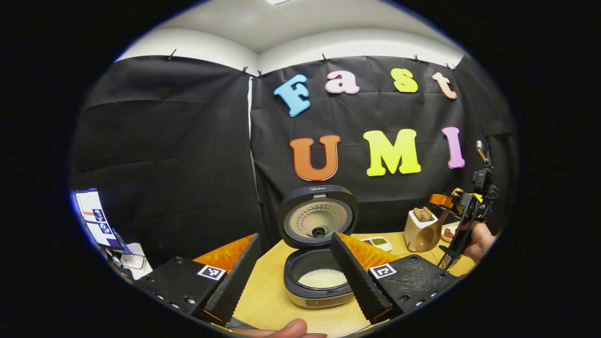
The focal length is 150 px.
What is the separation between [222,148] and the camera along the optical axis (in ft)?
2.670

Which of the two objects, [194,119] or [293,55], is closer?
[194,119]

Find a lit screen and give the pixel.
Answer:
(94,217)

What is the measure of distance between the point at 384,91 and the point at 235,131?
0.998 meters

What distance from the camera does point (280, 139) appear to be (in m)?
0.963

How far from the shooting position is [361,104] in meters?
0.768

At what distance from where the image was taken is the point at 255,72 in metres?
1.028

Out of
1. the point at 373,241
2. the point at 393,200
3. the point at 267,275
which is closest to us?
the point at 267,275

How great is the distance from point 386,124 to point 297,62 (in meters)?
0.925

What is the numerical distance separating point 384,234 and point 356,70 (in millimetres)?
1142

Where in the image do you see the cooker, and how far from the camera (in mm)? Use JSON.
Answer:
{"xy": [319, 277], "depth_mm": 345}

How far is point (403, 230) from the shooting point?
668mm

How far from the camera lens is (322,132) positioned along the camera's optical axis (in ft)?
2.858

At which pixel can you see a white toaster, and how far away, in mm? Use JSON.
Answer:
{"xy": [419, 227], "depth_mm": 375}

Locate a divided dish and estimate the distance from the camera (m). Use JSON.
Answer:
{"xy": [378, 242], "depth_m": 0.533}

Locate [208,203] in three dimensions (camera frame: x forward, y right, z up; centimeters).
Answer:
(70.9, -50.6, -21.9)

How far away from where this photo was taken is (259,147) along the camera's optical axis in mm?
1003

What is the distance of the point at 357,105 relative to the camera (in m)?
0.778

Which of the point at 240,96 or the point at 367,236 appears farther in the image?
the point at 240,96

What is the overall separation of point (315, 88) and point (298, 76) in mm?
189

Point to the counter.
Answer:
[267, 301]

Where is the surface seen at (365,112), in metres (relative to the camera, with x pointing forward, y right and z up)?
(0.763, 0.387, 0.373)
